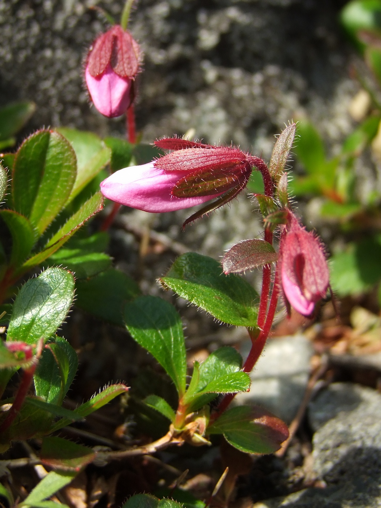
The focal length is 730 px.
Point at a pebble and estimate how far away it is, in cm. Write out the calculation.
Pixel: (279, 375)
Opposite edges: (266, 409), (294, 336)
Size in the image = √((294 − 266)² + (409 − 336)²) = 78 px
True size ≈ 1.2 cm
Distance = focal length × true size / size in the image = 730 × 1.2 / 78 = 11.2 cm
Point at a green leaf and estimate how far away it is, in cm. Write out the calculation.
Pixel: (43, 176)
Opposite edges: (39, 232), (50, 131)
Size in the image = √((50 − 39)² + (232 − 131)²) = 102 px
True size ≈ 1.2 cm
Distance = focal length × true size / size in the image = 730 × 1.2 / 102 = 8.6 cm
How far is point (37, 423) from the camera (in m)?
0.07
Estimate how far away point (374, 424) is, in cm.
9.3
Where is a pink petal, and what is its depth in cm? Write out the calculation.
Pixel: (147, 189)
Opposite edges: (102, 181), (214, 197)
Size in the image = √((214 − 102)² + (197 − 181)²) = 113 px
True size ≈ 1.2 cm
Distance = focal length × true size / size in the image = 730 × 1.2 / 113 = 7.8 cm
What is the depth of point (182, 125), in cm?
12.5
